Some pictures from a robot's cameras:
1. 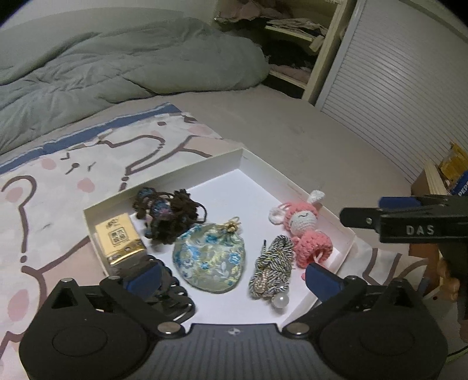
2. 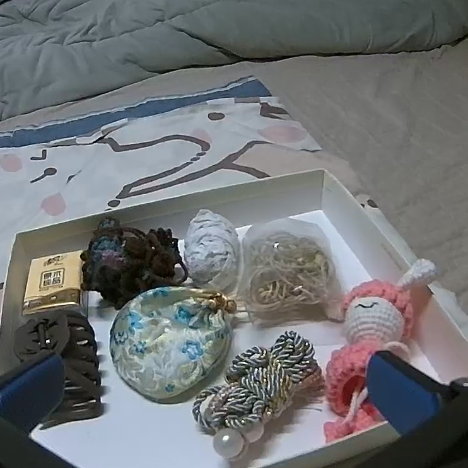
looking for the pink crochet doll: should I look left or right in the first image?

right

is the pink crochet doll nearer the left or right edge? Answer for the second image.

right

